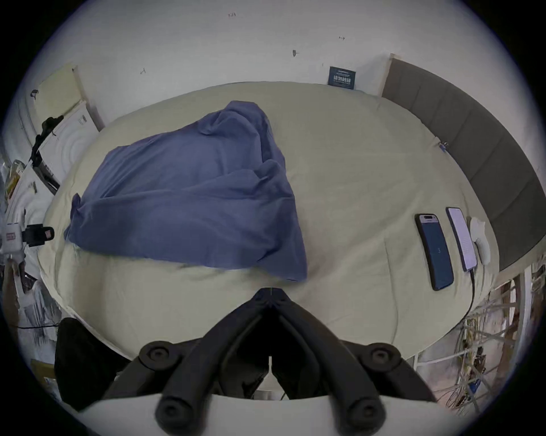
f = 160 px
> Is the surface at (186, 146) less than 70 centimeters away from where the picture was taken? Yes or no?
Yes
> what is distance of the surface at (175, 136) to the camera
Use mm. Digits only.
347
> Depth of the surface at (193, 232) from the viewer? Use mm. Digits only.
214
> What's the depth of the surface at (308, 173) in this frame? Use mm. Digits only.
277
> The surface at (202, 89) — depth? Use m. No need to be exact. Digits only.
0.72
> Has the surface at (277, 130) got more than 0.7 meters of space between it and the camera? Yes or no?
No
